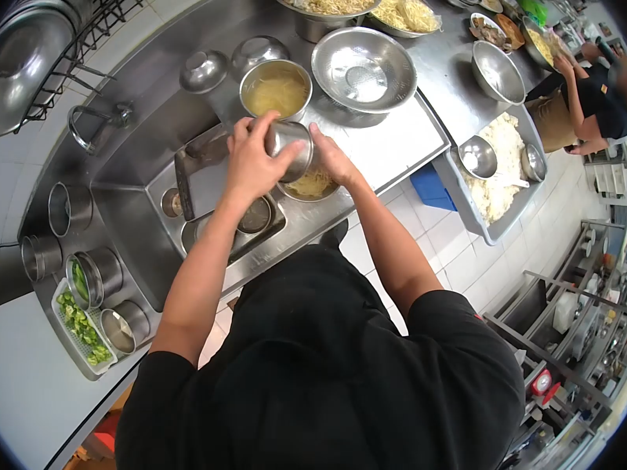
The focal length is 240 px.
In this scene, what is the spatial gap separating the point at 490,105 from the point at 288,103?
27.89 inches

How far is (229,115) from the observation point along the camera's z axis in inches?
21.87

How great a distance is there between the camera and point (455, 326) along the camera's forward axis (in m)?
0.229

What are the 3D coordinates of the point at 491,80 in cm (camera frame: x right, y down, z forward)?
(62.5, -52.7, 52.9)

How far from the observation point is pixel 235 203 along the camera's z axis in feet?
1.098

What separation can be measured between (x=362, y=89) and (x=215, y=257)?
539mm

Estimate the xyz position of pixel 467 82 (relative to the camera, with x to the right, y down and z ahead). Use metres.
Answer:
(0.511, -0.490, 0.548)

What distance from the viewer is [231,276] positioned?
2.015 ft

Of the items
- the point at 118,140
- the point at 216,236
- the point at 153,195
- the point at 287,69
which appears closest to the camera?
the point at 216,236

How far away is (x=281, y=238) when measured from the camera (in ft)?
1.937

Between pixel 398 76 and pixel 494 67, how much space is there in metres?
0.420

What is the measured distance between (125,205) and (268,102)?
0.843 m

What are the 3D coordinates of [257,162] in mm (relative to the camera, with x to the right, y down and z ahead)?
(-82, -106, 333)

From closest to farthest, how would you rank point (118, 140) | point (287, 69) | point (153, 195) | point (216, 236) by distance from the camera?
point (216, 236), point (287, 69), point (118, 140), point (153, 195)

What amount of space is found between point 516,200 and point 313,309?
1.020 metres

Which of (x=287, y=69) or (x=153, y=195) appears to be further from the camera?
(x=153, y=195)

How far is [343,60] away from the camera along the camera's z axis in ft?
1.688

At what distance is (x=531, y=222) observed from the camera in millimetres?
1500

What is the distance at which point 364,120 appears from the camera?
0.579 m

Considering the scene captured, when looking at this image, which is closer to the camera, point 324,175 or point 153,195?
point 324,175

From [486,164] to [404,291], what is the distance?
63.2 cm

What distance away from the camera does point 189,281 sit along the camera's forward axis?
0.312 metres
